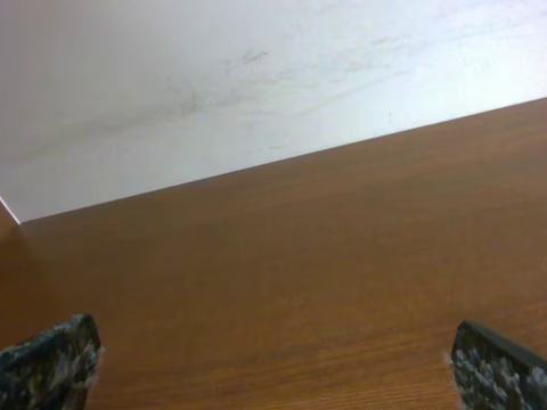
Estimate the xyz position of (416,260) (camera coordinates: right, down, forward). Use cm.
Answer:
(13.4, 5.2, 34.3)

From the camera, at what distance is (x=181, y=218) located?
0.545m

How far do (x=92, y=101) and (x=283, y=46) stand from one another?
312mm

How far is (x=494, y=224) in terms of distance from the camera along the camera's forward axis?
354mm

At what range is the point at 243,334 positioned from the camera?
1.064ft

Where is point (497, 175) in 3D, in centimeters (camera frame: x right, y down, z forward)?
(26.1, -3.4, 42.1)

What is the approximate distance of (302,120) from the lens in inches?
23.46

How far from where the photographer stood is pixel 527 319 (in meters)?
0.260

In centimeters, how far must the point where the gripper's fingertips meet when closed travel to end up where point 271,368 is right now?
21.3

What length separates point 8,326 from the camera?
430 millimetres

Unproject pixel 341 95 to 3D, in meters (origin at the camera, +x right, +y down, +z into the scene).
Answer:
(0.106, -0.171, 0.574)

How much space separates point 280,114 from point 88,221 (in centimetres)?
36.7

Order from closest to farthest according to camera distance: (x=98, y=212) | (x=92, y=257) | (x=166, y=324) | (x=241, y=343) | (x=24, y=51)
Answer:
1. (x=241, y=343)
2. (x=166, y=324)
3. (x=92, y=257)
4. (x=24, y=51)
5. (x=98, y=212)

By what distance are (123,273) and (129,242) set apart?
0.248ft

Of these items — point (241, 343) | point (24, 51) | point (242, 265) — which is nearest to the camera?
point (241, 343)

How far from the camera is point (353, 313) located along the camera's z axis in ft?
1.018

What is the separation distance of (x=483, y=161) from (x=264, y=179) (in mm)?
304

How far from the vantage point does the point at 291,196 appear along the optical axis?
515 millimetres

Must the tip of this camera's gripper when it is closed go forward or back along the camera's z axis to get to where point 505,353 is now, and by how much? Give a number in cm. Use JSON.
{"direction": "back", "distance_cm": 2.0}

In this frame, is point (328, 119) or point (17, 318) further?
point (328, 119)

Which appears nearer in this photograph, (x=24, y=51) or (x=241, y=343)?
(x=241, y=343)

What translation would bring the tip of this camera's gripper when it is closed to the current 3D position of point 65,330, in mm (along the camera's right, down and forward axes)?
(-47, -7, -15)

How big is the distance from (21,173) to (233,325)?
543 millimetres

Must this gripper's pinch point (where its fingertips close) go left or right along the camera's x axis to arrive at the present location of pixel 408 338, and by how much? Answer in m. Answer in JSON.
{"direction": "right", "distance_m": 0.100}

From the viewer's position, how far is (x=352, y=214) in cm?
43.6

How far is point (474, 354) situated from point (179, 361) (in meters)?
0.282

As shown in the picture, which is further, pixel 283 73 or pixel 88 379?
pixel 283 73
